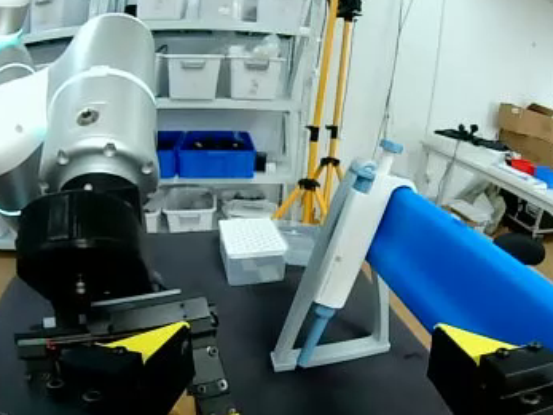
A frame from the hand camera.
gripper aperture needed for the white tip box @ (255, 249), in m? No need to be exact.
0.11
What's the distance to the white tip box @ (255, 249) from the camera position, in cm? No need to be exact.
55
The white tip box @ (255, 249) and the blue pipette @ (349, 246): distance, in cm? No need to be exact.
32
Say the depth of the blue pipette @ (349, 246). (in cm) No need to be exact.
26
